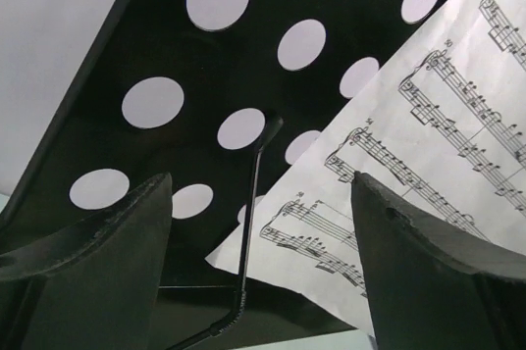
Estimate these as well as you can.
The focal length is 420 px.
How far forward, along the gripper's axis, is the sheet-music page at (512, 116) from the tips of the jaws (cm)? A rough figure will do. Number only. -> 7
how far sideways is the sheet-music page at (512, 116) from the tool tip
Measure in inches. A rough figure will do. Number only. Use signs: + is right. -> 5
